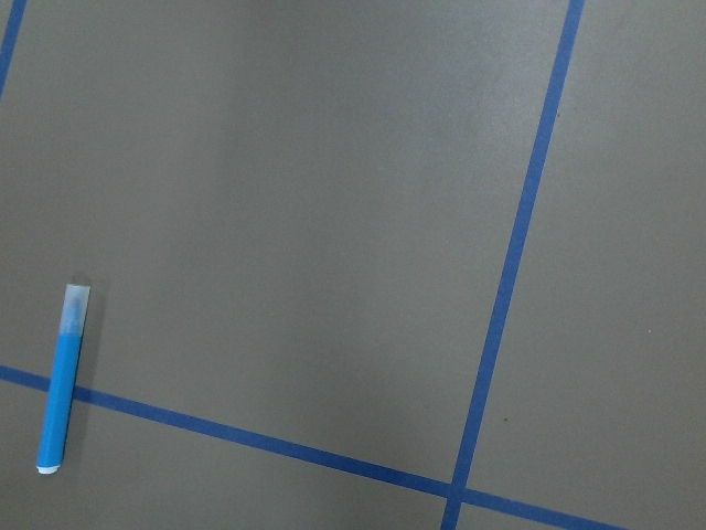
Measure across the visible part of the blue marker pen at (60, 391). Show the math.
Physical span ≈ 13.1 cm
Edge pixels: (47, 473), (77, 285)
Span in pixels = √((77 − 47)² + (473 − 285)²) = 190 px
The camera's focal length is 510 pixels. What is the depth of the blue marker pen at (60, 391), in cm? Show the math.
Distance from the camera = focal length × physical span / span in pixels = 510 × 13.1 / 190 = 35.2 cm
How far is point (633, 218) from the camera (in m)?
0.35
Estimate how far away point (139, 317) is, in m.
0.37
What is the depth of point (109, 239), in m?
0.37
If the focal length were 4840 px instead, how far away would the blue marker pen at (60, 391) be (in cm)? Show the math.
Distance from the camera = focal length × physical span / span in pixels = 4840 × 13.1 / 190 = 333.7 cm
